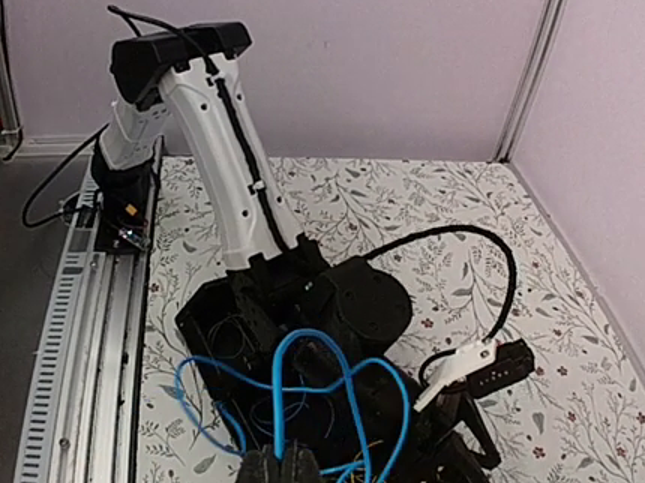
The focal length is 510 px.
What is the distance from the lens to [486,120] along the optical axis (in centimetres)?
103.4

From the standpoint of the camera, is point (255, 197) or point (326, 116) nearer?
point (255, 197)

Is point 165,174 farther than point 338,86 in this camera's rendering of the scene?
No

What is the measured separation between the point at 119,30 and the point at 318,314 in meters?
0.655

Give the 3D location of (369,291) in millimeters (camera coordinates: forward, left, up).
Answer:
(354, -33, -35)

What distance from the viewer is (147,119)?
527 millimetres

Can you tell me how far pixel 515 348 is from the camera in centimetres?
35.6

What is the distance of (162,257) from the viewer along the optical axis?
2.338 ft

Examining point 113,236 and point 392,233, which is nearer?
point 113,236

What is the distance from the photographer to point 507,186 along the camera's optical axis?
3.211 ft

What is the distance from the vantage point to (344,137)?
39.61 inches

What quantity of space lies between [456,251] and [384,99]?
0.336 meters

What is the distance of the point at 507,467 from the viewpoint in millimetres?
547

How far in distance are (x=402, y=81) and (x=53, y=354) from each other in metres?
0.760

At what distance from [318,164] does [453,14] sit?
1.243ft

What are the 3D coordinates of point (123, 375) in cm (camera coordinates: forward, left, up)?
(56.6, 23.4, -16.4)

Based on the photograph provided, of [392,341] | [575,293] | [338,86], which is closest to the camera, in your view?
[392,341]

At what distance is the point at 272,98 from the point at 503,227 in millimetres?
482

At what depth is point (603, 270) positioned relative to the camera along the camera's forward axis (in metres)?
0.799

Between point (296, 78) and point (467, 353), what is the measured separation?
664 millimetres

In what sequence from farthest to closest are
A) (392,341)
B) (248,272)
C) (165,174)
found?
(165,174) → (248,272) → (392,341)

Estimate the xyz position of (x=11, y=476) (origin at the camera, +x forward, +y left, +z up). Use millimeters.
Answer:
(438, 324, -260)

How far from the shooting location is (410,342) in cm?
67.0
